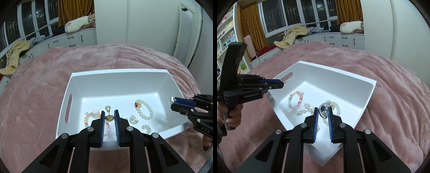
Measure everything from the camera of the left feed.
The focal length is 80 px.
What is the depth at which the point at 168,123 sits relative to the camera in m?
0.19

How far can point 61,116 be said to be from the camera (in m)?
0.14

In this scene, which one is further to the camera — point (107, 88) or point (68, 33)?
point (68, 33)

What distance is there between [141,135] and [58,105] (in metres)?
0.28

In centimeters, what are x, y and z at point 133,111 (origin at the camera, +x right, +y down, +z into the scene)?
(8.3, 7.7, 23.7)

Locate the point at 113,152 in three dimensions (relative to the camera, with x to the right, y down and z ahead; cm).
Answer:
(1.6, 16.4, 16.2)

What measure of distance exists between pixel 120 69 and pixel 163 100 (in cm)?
18.5

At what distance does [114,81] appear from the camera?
23.0 cm

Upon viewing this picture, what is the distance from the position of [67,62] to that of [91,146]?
17.82 inches

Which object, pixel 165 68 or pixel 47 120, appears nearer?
pixel 47 120

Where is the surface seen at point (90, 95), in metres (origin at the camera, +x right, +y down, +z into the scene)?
(-0.051, 0.030, 0.273)

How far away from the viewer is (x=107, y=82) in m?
0.23

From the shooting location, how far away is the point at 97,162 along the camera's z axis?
14.4 centimetres

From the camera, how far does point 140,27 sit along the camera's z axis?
0.84 metres

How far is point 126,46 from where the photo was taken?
52.2 centimetres

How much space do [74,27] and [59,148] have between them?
5.087 feet

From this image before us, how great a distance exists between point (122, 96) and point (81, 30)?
4.594 feet

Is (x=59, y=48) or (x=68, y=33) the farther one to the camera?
(x=68, y=33)

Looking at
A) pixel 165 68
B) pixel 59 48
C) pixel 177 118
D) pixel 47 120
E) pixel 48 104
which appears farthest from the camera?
pixel 59 48

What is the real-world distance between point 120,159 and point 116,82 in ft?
0.68

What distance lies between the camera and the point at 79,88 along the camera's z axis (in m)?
0.24

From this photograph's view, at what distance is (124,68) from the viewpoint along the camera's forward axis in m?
0.36

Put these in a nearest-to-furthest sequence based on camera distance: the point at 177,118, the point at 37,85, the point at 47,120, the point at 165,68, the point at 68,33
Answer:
the point at 177,118 < the point at 47,120 < the point at 37,85 < the point at 165,68 < the point at 68,33
